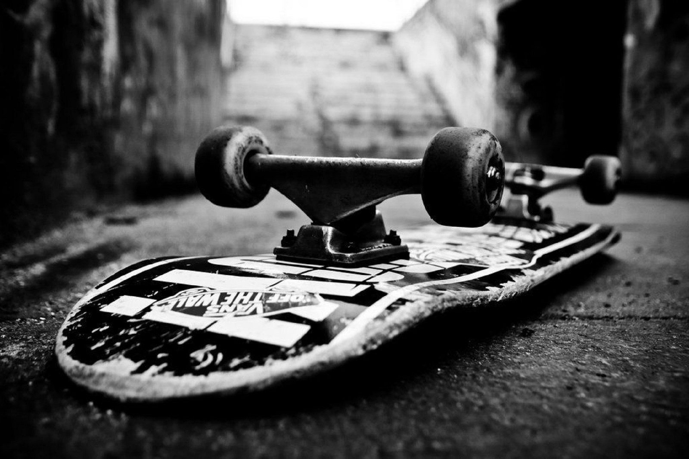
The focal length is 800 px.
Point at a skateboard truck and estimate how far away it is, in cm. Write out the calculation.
Pixel: (354, 190)
Opposite edges: (199, 188), (501, 192)
Size in pixels = sqrt((501 - 199)^2 + (192 - 188)^2) = 302 px
True size ≈ 18.3 cm
Distance from the camera = focal length * true size / size in pixels = 800 * 18.3 / 302 = 48.5 cm
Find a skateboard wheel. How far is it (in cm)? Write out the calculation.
Pixel: (462, 177)
Opposite edges: (457, 226), (468, 128)
Size in pixels = sqrt((468 - 457)^2 + (226 - 128)^2) = 99 px
True size ≈ 5.3 cm
Distance from the camera = focal length * true size / size in pixels = 800 * 5.3 / 99 = 42.8 cm
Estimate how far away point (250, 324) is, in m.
0.376
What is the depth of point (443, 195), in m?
0.431
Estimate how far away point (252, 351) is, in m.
0.357
